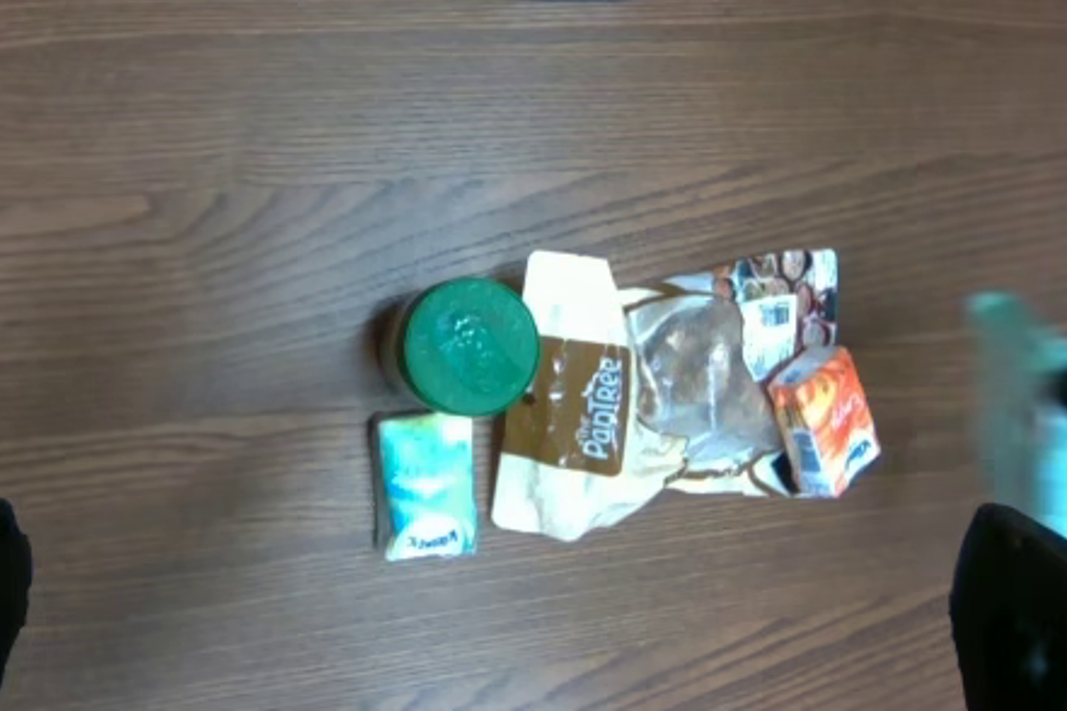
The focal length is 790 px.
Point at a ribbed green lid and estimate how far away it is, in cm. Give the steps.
Position in the image: (470, 334)
Edge pixels: (402, 347), (538, 347)
Size in the image = 538 - 402 = 136 px
Real size: about 6.5 cm
Depth = focal length * real size / size in the image = 790 * 6.5 / 136 = 37.8 cm
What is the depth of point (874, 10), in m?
0.54
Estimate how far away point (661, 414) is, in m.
0.44
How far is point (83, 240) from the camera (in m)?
0.42
